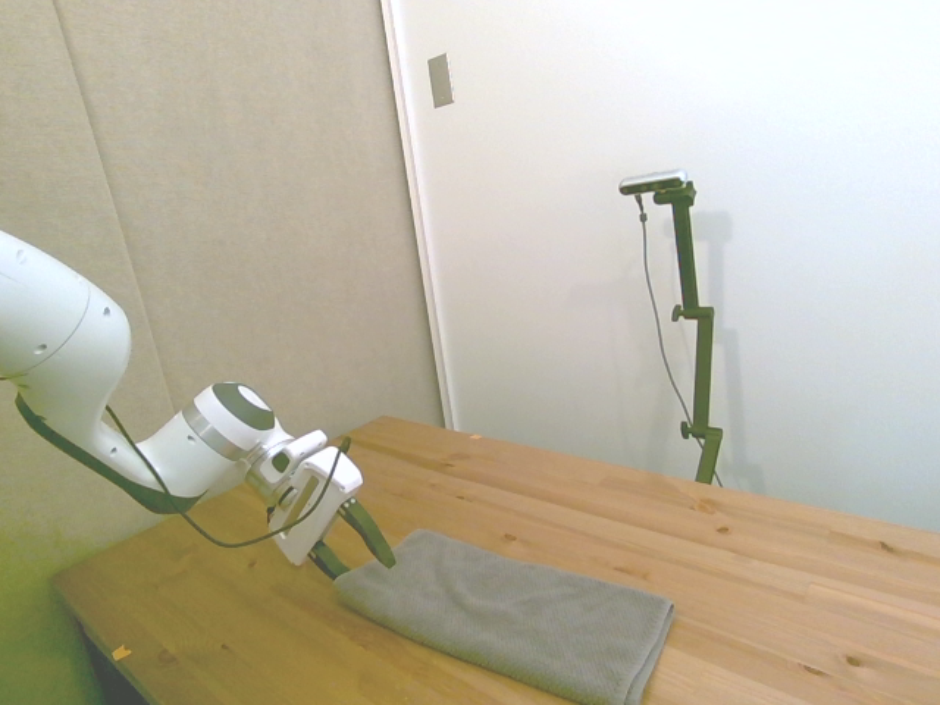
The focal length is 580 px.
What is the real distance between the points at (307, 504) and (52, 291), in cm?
40.5
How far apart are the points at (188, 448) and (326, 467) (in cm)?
16.3
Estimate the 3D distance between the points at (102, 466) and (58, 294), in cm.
22.3
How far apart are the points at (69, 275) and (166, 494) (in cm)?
29.7
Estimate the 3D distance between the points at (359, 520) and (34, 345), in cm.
40.8
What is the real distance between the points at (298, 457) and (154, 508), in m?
0.173
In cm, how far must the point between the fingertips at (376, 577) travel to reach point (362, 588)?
4.1
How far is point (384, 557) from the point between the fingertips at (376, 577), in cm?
4.9
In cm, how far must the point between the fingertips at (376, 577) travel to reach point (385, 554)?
5.0
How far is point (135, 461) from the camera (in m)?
0.662
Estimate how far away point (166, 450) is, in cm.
69.5
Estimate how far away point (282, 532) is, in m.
0.827
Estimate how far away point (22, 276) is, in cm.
46.9
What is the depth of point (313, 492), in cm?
76.2
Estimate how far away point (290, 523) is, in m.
0.812
